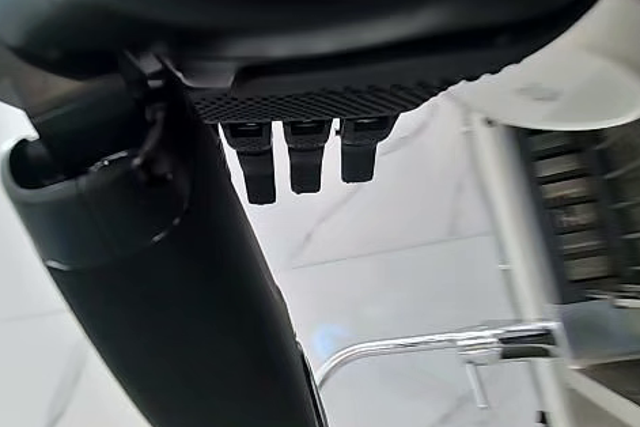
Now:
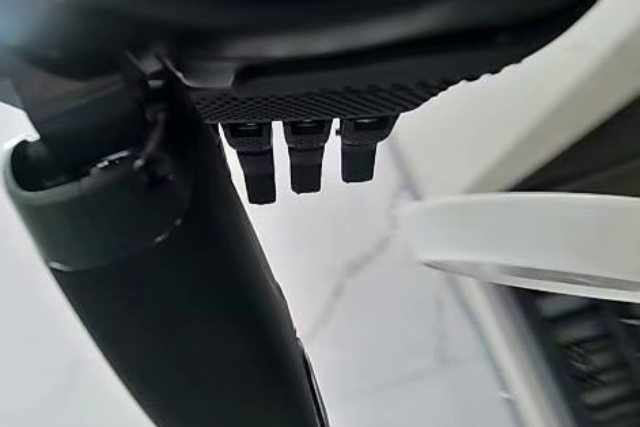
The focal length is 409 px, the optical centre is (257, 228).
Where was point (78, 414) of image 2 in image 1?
hidden
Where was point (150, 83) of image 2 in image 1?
on the gripper
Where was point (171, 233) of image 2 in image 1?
on the gripper
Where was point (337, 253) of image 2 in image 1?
hidden
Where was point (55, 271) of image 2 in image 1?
on the gripper
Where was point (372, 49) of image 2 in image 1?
on the gripper
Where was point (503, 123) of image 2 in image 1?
out of view
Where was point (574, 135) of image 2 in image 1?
out of view
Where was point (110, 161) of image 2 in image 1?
on the gripper
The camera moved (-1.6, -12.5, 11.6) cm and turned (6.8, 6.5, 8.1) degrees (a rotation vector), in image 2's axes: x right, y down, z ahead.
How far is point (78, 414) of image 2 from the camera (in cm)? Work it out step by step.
In image 1: hidden, so can't triangulate
Depth ≈ 56.1 cm
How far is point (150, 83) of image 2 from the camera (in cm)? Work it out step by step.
In image 1: it moves with the camera, so can't triangulate
Depth ≈ 5.7 cm
